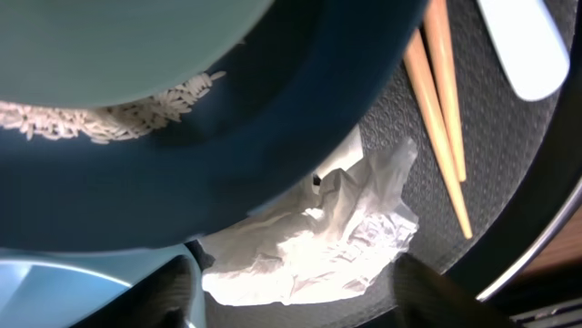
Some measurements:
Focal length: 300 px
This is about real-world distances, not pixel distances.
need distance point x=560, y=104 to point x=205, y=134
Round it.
15 cm
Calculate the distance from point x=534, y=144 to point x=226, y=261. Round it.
14 cm
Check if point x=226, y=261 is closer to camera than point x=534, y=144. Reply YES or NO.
YES
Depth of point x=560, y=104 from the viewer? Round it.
12 cm
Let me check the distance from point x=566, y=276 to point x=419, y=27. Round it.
21 cm
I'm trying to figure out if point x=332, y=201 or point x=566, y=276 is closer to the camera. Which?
Point x=332, y=201
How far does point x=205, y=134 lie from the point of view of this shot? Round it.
12 cm
